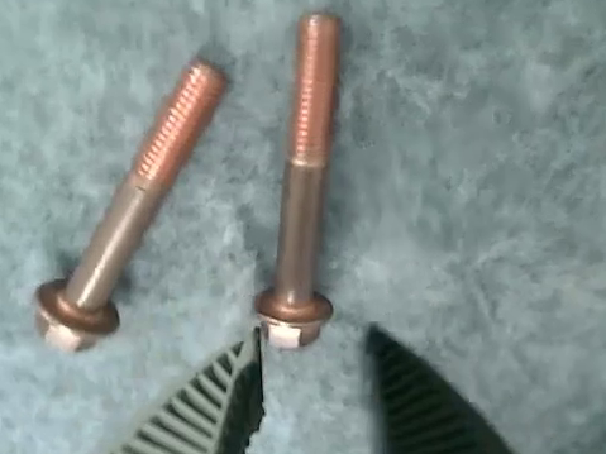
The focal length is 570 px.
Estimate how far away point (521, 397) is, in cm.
16.2
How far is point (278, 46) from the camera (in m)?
0.114
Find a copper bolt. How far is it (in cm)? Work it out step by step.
Pixel: (297, 192)
Edges: (293, 348), (301, 19)
Apparent span = √((301 − 293)² + (348 − 19)²) = 329 px
Actual span ≈ 7.2 cm
Distance from the camera = focal length × actual span ÷ apparent span = 570 × 7.2 ÷ 329 = 12.5 cm
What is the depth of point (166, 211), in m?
0.132
